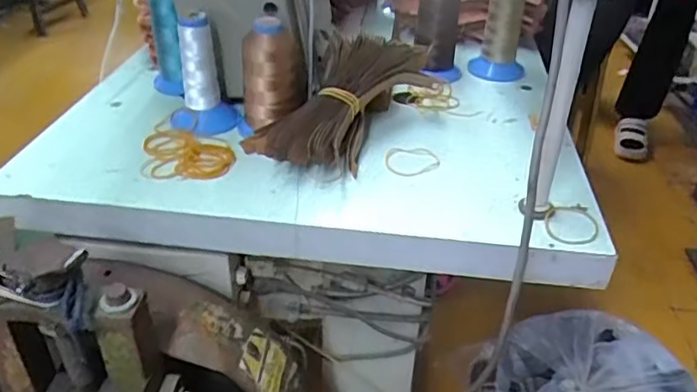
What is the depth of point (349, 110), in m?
0.567
